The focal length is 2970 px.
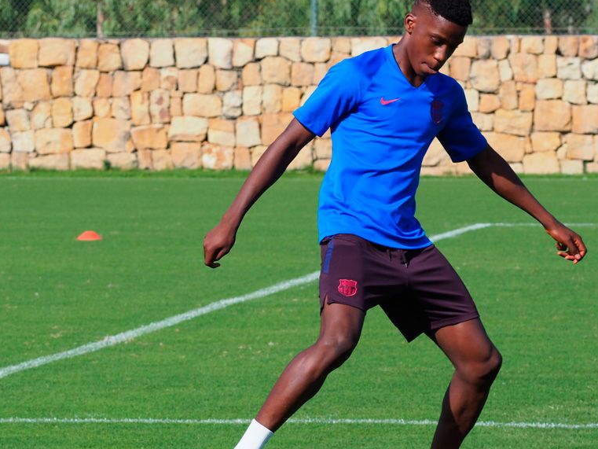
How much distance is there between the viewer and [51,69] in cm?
4645

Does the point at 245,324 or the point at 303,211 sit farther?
the point at 303,211

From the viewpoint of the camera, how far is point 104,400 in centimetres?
1380

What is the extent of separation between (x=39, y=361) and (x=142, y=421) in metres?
2.94

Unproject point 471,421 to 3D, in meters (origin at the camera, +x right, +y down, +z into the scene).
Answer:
(0.60, 0.68, 10.29)

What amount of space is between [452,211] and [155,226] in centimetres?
468

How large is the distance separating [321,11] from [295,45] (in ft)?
2.24

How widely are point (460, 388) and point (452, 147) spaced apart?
1.00 meters

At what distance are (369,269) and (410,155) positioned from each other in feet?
1.63

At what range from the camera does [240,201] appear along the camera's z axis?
379 inches

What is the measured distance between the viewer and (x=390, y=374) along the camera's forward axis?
49.7 ft

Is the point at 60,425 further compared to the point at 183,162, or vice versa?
the point at 183,162

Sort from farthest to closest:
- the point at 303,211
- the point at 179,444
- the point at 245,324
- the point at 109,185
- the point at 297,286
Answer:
the point at 109,185 > the point at 303,211 > the point at 297,286 > the point at 245,324 > the point at 179,444

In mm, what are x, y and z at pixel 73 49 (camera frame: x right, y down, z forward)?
(-3524, -2726, 46399)

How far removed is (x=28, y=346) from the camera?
16753 millimetres

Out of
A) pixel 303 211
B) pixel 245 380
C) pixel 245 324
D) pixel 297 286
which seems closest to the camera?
pixel 245 380

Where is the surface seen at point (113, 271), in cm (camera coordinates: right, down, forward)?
(-145, 37, 2328)

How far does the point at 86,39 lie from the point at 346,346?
37161 mm

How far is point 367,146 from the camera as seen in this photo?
10060 millimetres

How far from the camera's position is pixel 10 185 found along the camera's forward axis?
4129 centimetres

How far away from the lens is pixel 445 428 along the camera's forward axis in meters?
10.3

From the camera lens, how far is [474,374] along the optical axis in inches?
402

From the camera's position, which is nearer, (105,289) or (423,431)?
(423,431)
